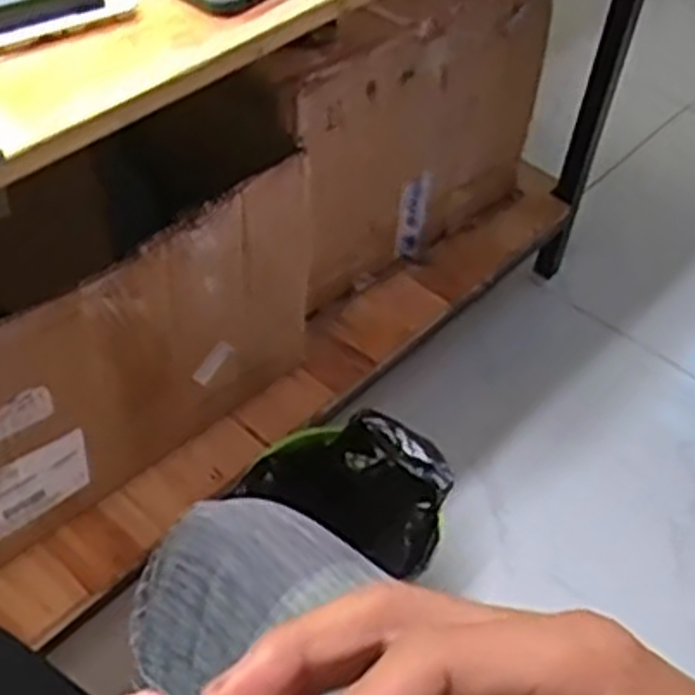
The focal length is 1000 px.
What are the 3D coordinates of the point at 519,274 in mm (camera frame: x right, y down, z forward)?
(243, -104, 1411)

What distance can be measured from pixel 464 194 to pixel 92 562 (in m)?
0.61

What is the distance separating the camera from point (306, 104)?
937 mm

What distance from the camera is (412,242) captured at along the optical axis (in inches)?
47.93

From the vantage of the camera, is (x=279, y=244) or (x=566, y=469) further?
(x=566, y=469)

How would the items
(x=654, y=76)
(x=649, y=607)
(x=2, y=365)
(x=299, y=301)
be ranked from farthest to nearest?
(x=654, y=76) → (x=649, y=607) → (x=299, y=301) → (x=2, y=365)

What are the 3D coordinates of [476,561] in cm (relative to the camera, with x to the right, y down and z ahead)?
(15.0, 24.9, 116.7)

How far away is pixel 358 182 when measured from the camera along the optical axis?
3.499 feet

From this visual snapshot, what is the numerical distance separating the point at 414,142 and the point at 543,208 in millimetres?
296

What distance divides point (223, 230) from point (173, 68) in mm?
314

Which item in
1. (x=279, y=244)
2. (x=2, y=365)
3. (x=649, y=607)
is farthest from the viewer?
(x=649, y=607)

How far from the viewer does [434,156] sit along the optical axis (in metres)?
1.14

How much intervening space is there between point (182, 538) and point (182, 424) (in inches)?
15.53

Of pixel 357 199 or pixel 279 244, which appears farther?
pixel 357 199

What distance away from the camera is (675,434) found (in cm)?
130.8

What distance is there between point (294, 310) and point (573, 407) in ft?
1.32

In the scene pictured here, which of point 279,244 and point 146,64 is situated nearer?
point 146,64

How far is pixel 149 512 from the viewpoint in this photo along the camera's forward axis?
0.99m

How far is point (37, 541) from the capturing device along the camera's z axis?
0.97 meters

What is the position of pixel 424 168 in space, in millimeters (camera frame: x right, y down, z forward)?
(88, -205, 1142)

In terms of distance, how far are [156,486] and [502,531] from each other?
1.362ft

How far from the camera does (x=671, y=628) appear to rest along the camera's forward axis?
120.5cm

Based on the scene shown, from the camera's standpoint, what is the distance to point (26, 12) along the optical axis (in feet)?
1.89
